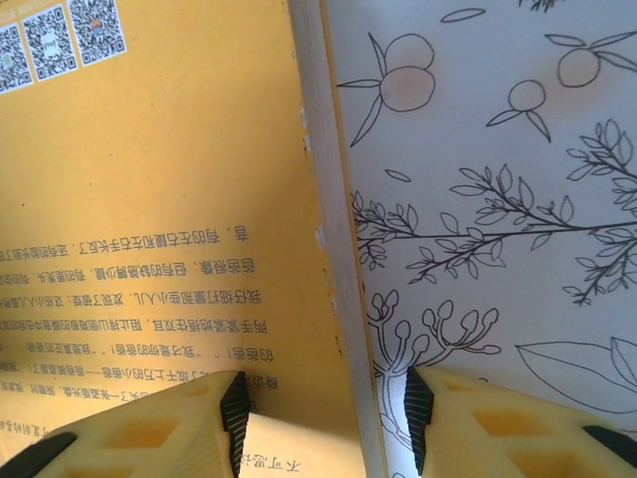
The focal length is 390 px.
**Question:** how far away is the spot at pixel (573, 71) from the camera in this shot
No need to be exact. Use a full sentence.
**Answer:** The spot at pixel (573, 71) lies at roughly 70 mm from the camera.

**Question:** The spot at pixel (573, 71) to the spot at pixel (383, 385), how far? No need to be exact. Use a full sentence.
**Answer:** The segment joining the spot at pixel (573, 71) and the spot at pixel (383, 385) has a length of 78 mm.

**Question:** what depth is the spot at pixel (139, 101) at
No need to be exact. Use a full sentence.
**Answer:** Measured from the camera, the spot at pixel (139, 101) is 83 mm away.

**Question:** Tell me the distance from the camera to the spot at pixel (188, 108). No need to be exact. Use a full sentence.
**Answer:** In this image, the depth of the spot at pixel (188, 108) is roughly 80 mm.

